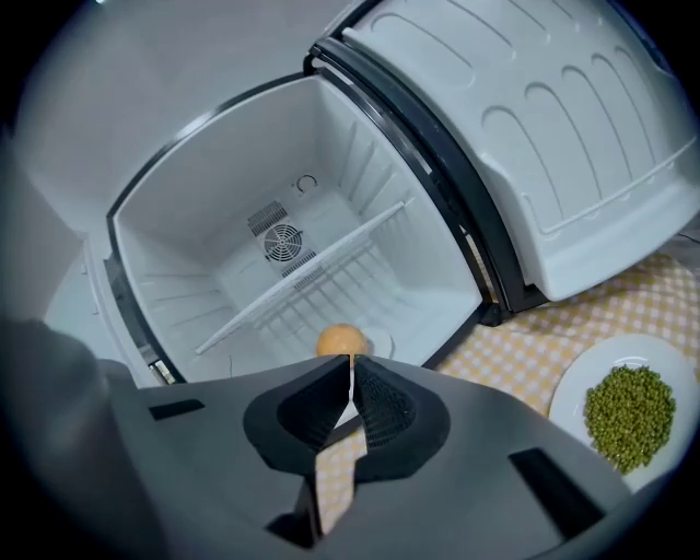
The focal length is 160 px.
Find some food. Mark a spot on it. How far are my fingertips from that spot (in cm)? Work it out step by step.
Where the fingertips would meet: pixel (341, 353), depth ≈ 10.7 cm
Food: pixel (339, 339), depth ≈ 22.5 cm
Forward = object depth - fingertip depth = 22.5 - 10.7 = 11.8 cm
Right of the fingertips ≈ -1.0 cm
Down from the fingertips ≈ 3.8 cm
Distance = sqrt(forward^2 + right^2 + down^2) = sqrt(11.8^2 + (-1.0)^2 + 3.8^2) = 12.4 cm
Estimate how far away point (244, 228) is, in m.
0.33
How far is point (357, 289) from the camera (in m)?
0.38
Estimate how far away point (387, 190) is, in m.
0.23
